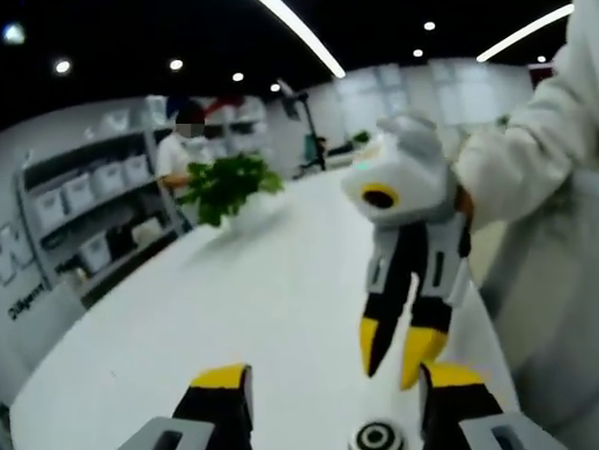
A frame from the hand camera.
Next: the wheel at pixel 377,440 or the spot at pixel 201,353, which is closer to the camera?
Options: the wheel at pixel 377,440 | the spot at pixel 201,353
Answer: the wheel at pixel 377,440
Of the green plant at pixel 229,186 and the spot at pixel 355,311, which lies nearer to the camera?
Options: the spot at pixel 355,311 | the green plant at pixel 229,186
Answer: the spot at pixel 355,311
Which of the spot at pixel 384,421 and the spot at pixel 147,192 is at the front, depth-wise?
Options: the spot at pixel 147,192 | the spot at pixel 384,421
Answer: the spot at pixel 384,421
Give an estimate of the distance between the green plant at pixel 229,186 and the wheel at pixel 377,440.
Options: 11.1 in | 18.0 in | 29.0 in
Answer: 29.0 in
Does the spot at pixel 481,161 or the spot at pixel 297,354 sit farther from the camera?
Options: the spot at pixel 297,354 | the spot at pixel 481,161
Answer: the spot at pixel 297,354
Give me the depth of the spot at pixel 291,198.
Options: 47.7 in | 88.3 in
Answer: 47.7 in
